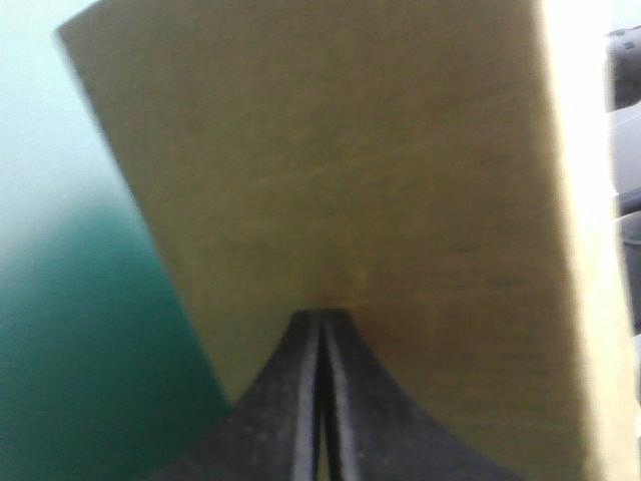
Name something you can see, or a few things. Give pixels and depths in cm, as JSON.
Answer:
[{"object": "brown board", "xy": [352, 160], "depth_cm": 11.2}]

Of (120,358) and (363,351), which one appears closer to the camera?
(363,351)

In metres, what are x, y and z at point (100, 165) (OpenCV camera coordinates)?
(-0.147, -0.034, 0.340)

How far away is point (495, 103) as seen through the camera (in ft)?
0.302

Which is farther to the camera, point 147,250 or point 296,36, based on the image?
point 147,250

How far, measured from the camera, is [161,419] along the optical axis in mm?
306

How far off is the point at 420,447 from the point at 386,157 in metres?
0.060

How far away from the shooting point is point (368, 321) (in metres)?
0.127

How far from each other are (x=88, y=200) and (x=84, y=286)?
57 millimetres

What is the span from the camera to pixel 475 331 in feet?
0.369

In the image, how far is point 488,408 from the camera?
0.390 feet

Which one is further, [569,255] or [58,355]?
[58,355]

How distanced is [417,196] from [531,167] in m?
0.023

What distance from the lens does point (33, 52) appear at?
1.070ft

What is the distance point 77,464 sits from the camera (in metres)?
0.265

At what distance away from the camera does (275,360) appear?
0.301 ft

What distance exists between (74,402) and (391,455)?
265 mm

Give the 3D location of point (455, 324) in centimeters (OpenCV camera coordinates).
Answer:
(3.2, 2.5, 11.4)
